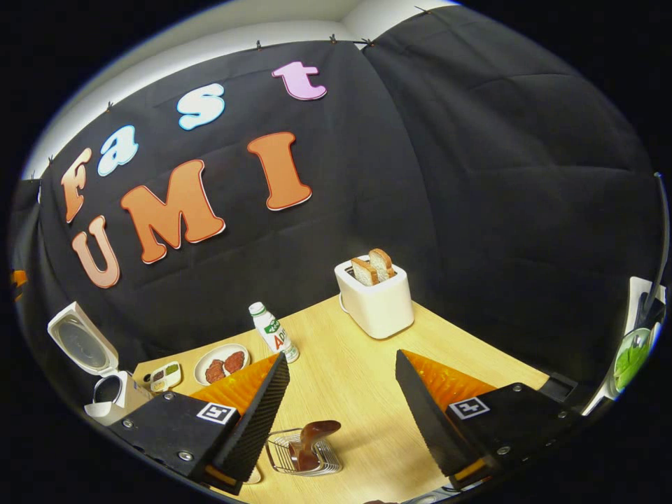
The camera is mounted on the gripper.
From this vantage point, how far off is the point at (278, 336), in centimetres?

46.3

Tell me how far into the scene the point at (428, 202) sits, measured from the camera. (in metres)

0.919

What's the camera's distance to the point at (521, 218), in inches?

21.3

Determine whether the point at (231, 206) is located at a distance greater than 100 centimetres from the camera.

no

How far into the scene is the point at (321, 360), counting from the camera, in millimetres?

466

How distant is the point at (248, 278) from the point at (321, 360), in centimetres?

43.2

